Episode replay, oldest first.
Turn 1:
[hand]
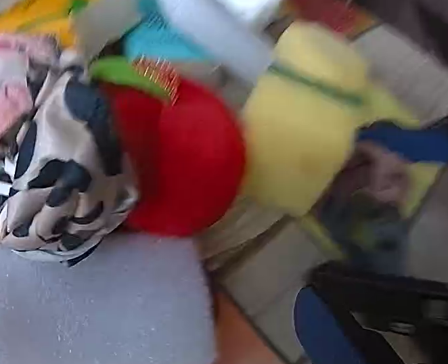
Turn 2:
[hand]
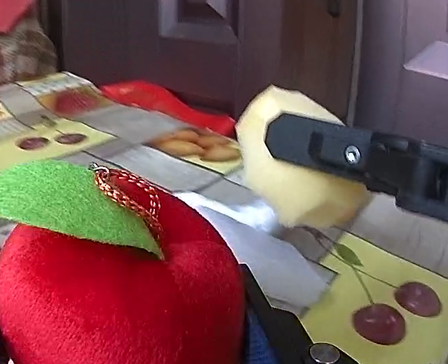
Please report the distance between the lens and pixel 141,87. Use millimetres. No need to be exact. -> 929 millimeters.
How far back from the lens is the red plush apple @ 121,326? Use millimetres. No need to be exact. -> 76 millimeters.
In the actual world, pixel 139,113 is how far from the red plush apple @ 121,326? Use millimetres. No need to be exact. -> 526 millimeters.
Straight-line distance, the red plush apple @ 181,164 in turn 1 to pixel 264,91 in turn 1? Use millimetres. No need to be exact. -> 44 millimeters.
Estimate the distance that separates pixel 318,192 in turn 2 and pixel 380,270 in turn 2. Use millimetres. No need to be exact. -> 180 millimeters.
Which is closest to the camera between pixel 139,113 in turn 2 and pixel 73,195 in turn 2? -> Pixel 73,195 in turn 2.
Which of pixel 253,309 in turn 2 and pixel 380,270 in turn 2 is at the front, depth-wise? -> Pixel 253,309 in turn 2.
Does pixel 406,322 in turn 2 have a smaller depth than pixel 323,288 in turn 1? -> No.
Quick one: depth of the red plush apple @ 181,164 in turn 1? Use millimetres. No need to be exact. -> 137 millimeters.
